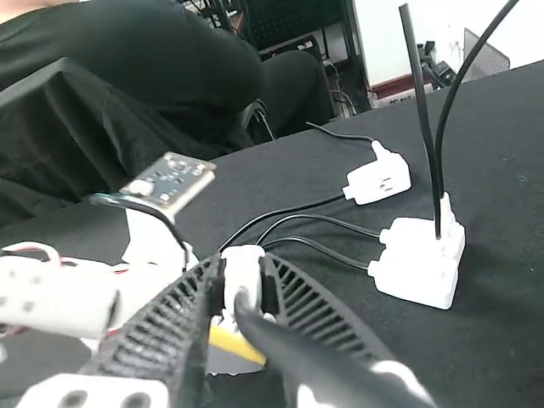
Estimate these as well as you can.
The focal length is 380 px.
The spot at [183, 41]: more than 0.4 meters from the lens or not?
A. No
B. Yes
B. Yes
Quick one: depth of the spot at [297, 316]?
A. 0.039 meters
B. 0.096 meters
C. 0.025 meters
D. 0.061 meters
B. 0.096 meters
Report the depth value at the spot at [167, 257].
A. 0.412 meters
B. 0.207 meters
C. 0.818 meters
B. 0.207 meters
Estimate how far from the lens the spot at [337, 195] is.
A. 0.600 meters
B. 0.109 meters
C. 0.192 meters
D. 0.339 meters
D. 0.339 meters
